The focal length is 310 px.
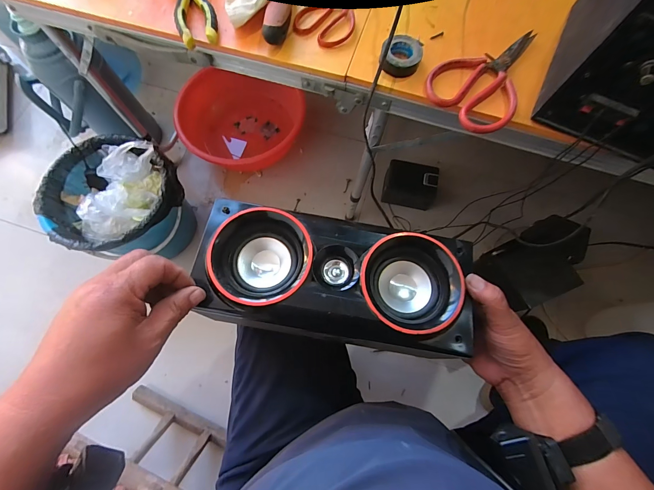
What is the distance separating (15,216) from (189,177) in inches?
19.54

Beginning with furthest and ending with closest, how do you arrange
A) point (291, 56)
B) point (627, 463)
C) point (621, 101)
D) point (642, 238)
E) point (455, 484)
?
point (642, 238), point (291, 56), point (621, 101), point (627, 463), point (455, 484)

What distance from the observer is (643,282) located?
2.599 feet

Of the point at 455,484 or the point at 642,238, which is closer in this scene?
the point at 455,484

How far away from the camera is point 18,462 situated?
0.18 metres

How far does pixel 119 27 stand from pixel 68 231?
1.507 ft

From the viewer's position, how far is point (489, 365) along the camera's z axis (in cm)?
32.7

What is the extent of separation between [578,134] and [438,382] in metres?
0.62

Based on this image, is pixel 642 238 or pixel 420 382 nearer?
pixel 420 382

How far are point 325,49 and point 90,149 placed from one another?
625 millimetres

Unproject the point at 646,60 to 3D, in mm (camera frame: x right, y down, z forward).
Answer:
(293, -169, 280)

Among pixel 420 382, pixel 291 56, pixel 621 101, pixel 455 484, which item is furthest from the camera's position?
pixel 420 382

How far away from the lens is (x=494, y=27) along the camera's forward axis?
0.43 m

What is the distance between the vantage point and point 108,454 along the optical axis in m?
0.24

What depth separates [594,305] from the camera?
903 millimetres

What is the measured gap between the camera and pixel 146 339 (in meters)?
0.23

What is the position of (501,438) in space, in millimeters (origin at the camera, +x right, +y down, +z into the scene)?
(156, 173, 273)

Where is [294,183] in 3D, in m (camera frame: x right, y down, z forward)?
(-0.103, -0.192, 0.955)

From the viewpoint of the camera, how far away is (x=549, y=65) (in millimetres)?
410

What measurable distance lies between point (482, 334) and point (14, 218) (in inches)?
48.24

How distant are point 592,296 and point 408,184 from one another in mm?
644

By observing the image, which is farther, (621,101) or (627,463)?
(621,101)

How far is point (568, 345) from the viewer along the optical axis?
1.511 ft
